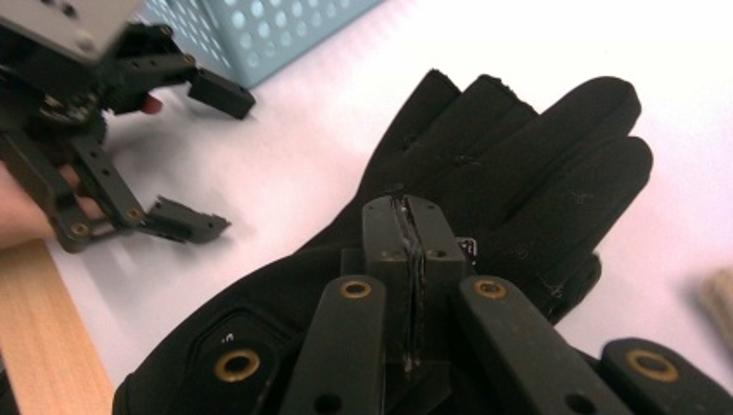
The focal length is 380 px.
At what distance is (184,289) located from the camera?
20.6cm

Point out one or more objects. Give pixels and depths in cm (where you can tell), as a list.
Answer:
- black glove (519, 163)
- basket (260, 26): 25.1 cm

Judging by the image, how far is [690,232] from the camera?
199mm

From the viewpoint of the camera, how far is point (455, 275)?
76 mm

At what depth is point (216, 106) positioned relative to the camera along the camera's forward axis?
10.07 inches

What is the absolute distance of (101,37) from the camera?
0.15m

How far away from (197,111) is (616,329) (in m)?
0.29

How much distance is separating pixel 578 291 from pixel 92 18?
0.793ft

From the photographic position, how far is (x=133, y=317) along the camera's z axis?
0.658ft

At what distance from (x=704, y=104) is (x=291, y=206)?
0.893ft

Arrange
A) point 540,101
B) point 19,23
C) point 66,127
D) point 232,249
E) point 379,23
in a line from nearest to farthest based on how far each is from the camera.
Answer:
1. point 19,23
2. point 66,127
3. point 232,249
4. point 540,101
5. point 379,23

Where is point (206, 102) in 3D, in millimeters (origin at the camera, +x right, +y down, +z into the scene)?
(-108, -70, 253)

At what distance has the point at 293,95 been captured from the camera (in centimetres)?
27.4

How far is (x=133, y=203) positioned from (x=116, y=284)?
61 mm

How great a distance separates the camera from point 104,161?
0.593 feet

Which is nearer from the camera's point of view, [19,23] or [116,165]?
[19,23]

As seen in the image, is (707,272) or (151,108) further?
(151,108)

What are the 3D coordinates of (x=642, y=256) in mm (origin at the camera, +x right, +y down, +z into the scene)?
(144, 26, 194)
